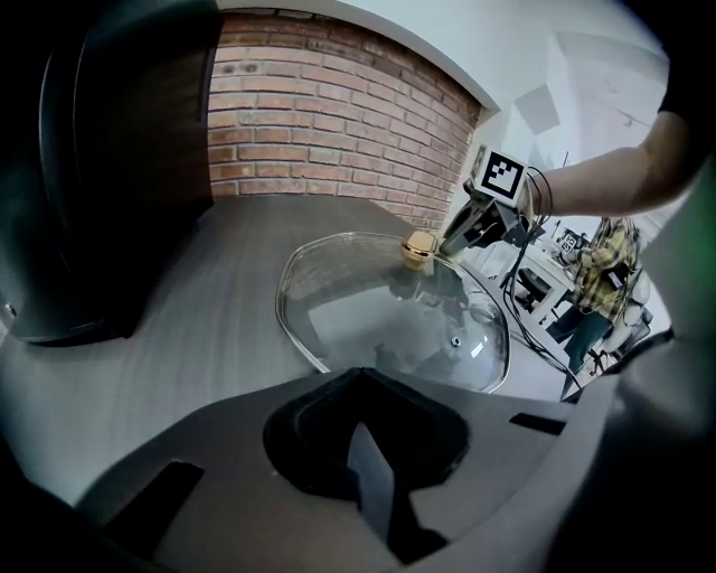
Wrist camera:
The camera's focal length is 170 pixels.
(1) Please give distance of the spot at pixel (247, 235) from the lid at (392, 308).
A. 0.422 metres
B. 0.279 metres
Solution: B
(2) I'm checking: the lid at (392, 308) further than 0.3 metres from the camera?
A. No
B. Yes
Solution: A
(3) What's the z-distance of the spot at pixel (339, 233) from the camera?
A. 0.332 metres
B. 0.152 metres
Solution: A
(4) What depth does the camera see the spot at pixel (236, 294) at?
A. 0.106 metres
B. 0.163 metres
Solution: B
